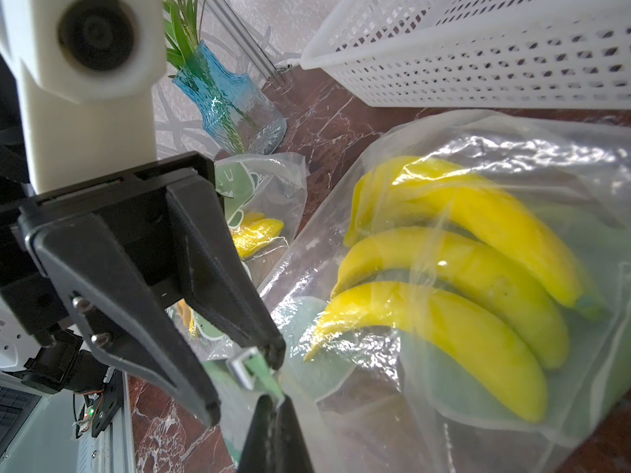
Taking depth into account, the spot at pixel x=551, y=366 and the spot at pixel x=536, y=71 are 0.17 metres apart.
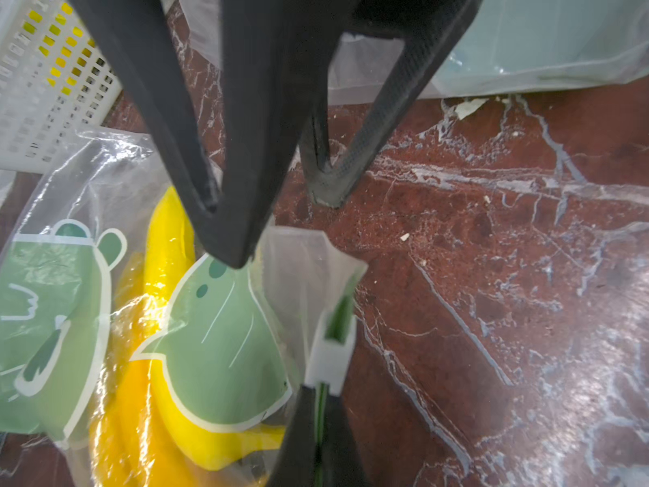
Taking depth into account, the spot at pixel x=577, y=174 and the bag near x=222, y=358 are 0.20 metres apart.
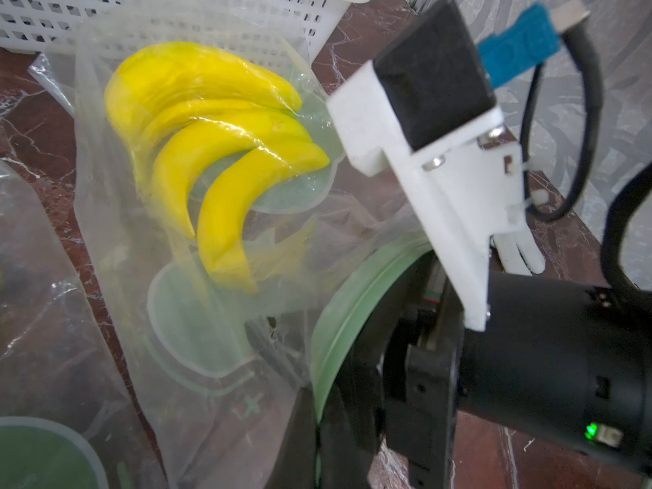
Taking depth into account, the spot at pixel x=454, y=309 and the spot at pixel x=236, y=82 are 0.22 metres apart.
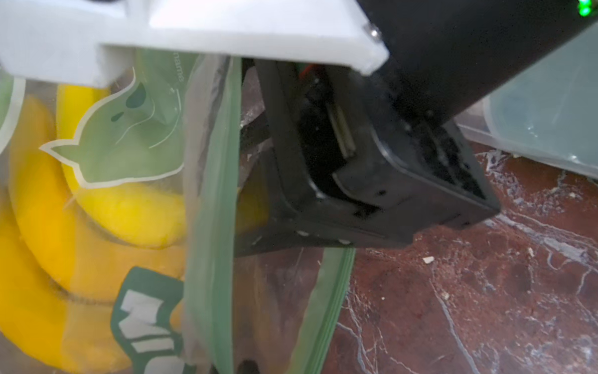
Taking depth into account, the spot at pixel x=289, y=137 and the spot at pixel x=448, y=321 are 0.13 metres apart.
